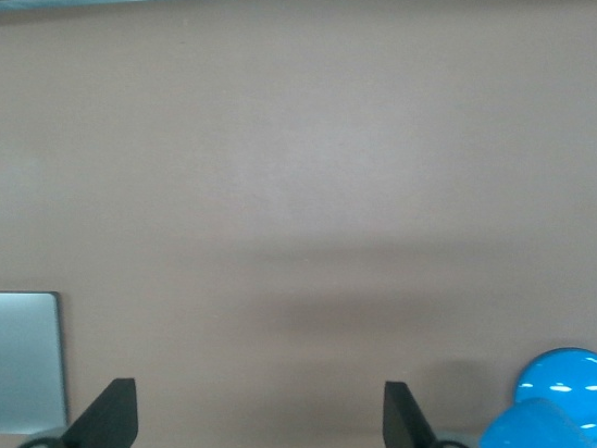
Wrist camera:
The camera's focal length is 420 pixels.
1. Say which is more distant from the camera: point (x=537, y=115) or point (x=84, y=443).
point (x=537, y=115)
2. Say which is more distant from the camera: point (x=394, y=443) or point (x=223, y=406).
point (x=223, y=406)
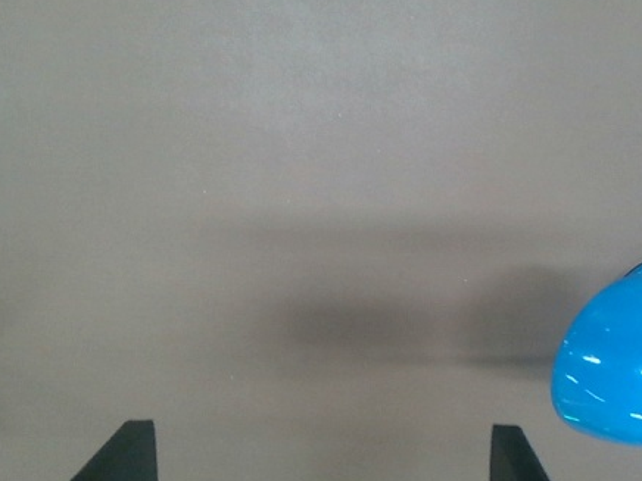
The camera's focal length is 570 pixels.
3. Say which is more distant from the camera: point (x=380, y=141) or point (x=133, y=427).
point (x=380, y=141)
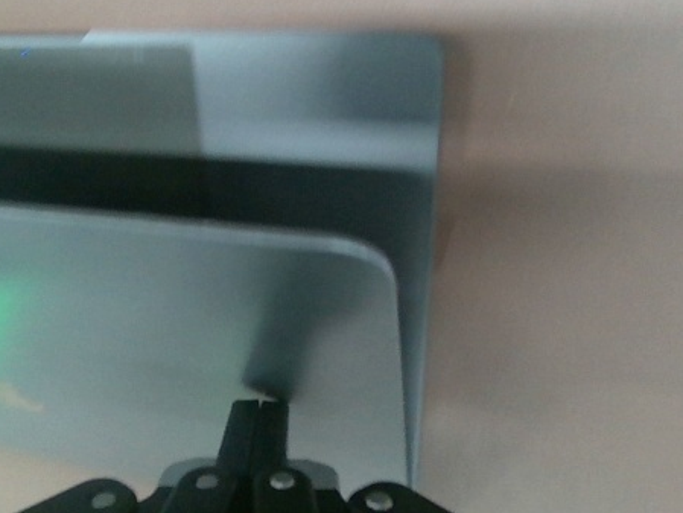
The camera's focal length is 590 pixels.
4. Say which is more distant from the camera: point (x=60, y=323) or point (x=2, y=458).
point (x=2, y=458)
